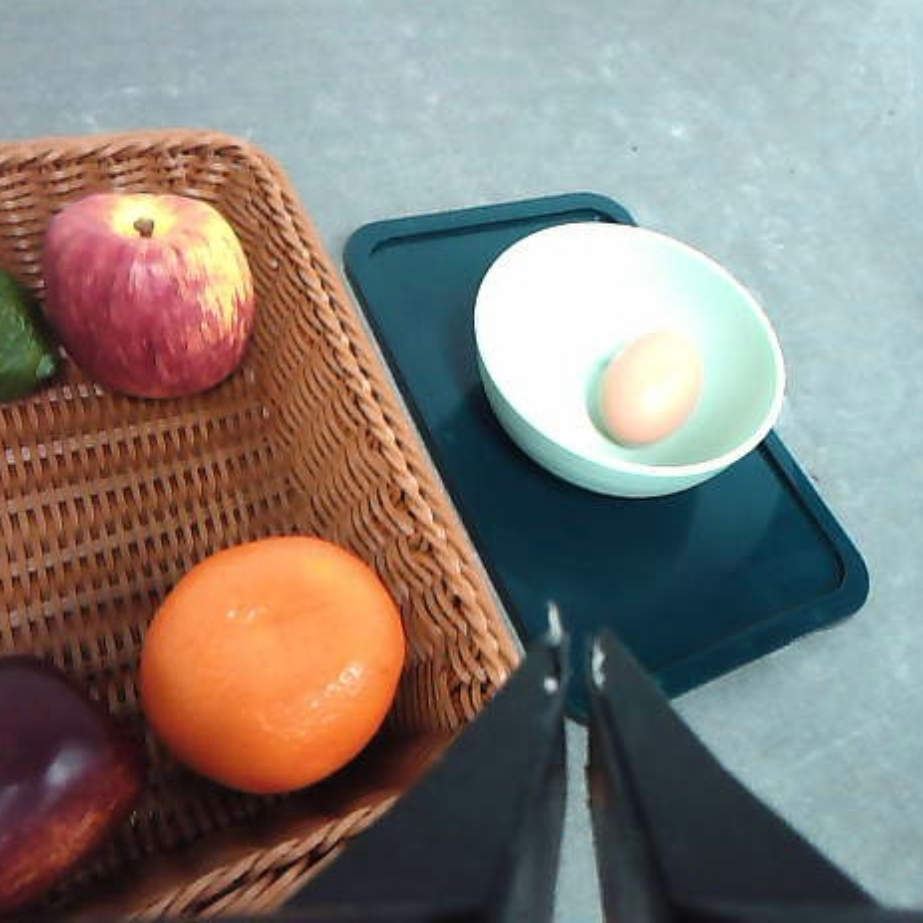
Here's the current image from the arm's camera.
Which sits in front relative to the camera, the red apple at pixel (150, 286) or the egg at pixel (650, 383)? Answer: For the red apple at pixel (150, 286) versus the egg at pixel (650, 383), closer to the camera is the red apple.
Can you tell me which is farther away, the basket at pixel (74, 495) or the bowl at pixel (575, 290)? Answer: From the camera's viewpoint, the farther of the basket at pixel (74, 495) and the bowl at pixel (575, 290) is the bowl.
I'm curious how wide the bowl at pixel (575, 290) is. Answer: The bowl at pixel (575, 290) has a width of 13.6 cm.
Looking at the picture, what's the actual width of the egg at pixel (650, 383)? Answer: The physical width of the egg at pixel (650, 383) comes out to 4.4 cm.
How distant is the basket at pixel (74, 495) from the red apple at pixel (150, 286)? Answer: A straight line from the red apple at pixel (150, 286) to the basket at pixel (74, 495) would be 8.4 cm long.
